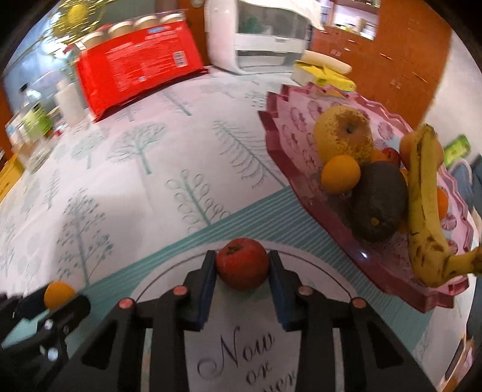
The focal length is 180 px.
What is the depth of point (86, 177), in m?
0.176
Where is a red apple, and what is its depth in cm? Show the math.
Location: (243, 261)
Opposite edges: (226, 245), (261, 284)
Size in the image = √((261 − 226)² + (284 − 245)²) = 52 px
Physical size ≈ 3.2 cm
Depth = focal length × physical size / size in the image = 180 × 3.2 / 52 = 11.1 cm
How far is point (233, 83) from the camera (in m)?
0.336
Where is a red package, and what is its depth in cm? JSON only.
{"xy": [128, 68], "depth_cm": 23.0}
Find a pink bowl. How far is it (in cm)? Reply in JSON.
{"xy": [288, 118], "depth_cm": 15.6}
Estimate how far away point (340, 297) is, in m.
0.118
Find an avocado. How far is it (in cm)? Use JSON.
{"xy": [379, 200], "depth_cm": 11.0}
